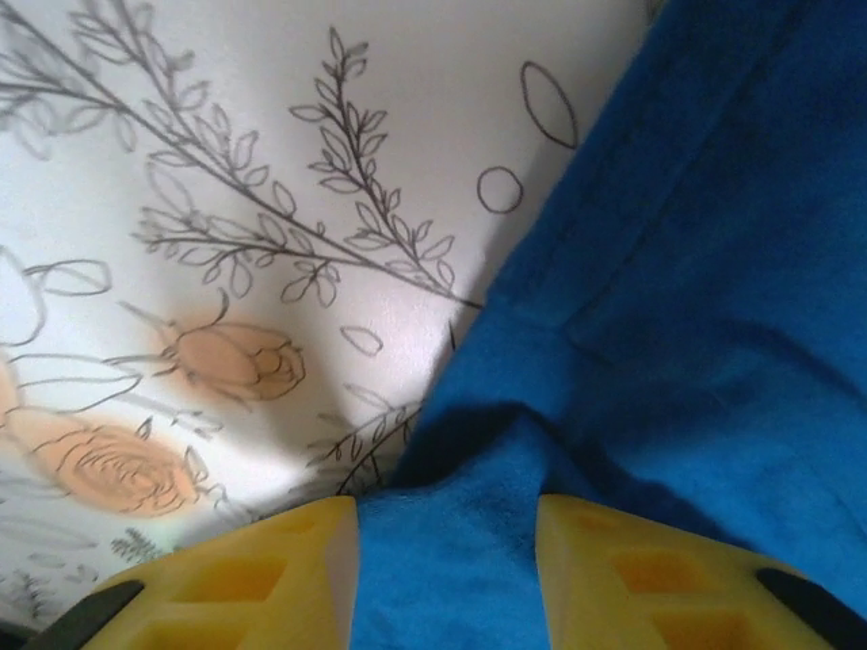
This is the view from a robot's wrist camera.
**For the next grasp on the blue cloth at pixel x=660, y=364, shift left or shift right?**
right

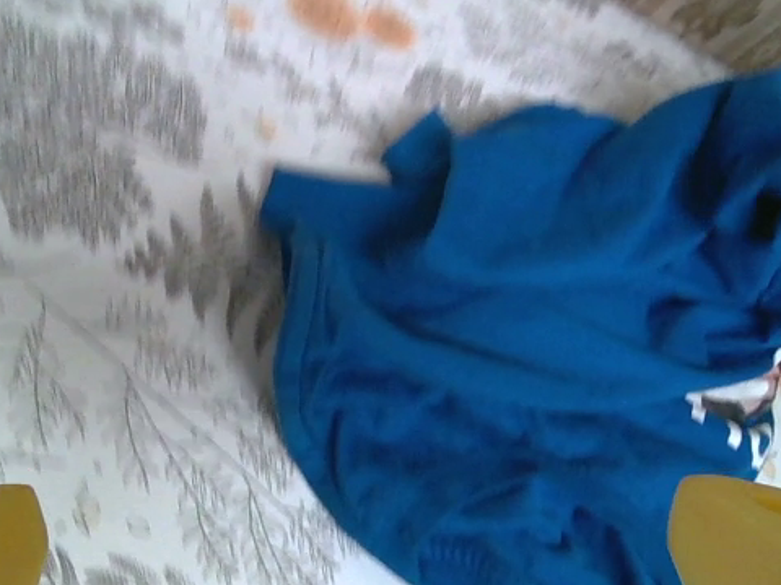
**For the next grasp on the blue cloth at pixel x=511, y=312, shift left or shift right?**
right

